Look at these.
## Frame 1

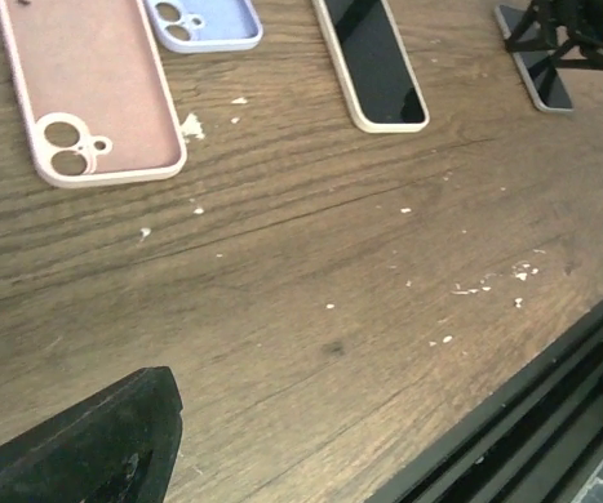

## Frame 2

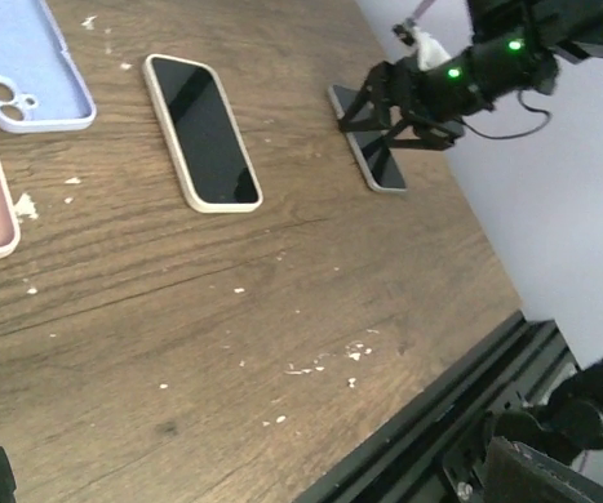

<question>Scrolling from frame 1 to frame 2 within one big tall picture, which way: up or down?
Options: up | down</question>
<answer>up</answer>
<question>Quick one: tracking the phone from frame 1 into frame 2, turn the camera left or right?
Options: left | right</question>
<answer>left</answer>
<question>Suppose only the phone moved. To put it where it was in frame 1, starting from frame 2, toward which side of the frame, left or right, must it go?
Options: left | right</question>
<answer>right</answer>
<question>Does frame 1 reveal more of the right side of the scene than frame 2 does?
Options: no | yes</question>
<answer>no</answer>
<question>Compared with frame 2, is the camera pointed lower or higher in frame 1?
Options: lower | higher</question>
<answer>lower</answer>
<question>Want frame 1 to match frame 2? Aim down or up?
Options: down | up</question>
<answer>up</answer>
